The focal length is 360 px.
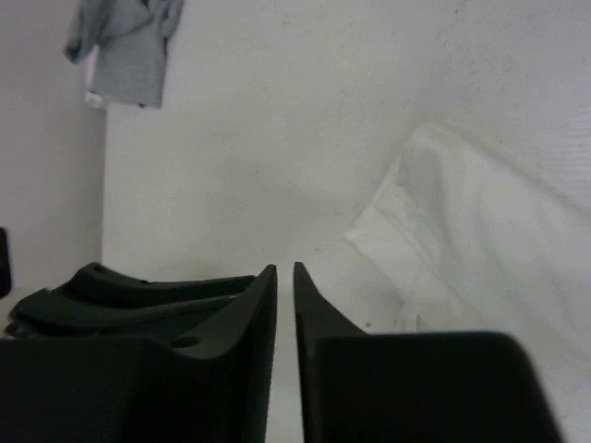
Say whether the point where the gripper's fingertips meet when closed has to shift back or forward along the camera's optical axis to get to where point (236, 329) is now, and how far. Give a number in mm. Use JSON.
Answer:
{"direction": "back", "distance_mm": 66}

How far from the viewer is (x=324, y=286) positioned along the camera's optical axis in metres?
0.32

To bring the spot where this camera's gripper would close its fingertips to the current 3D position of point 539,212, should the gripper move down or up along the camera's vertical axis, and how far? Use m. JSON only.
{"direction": "up", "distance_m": 0.027}

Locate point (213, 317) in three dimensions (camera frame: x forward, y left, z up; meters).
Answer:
(0.093, 0.021, -0.024)

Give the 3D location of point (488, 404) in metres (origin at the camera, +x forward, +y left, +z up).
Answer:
(0.030, -0.016, -0.015)

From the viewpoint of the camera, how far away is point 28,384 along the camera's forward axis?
0.03 meters

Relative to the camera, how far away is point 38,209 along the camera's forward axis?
0.61 m

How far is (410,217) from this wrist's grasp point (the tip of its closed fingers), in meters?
0.15

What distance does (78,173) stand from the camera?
659mm

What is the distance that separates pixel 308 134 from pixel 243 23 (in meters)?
0.17

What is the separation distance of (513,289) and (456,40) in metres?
0.17

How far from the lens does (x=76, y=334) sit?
0.18 m

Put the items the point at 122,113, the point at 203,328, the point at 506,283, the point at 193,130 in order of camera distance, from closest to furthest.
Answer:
the point at 203,328 < the point at 506,283 < the point at 193,130 < the point at 122,113

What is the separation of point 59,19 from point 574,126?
770mm

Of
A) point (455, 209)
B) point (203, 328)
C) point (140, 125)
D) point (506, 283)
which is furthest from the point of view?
point (140, 125)

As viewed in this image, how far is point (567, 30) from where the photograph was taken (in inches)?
8.27

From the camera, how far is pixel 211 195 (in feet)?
1.42

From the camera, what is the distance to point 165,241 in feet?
1.63

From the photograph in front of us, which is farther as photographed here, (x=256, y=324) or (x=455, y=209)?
(x=455, y=209)

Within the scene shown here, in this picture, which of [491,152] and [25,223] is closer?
[491,152]

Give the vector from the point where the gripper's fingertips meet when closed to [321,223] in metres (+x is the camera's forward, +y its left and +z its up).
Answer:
(0.176, -0.027, 0.020)

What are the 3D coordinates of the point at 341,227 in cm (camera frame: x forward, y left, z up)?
(31.1, -3.8, -0.2)

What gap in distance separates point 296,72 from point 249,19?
4.01 inches

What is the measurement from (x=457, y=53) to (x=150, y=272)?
1.529ft

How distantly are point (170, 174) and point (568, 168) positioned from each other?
43.6 cm

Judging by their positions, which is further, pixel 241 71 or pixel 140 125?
pixel 140 125

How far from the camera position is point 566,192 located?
0.21m
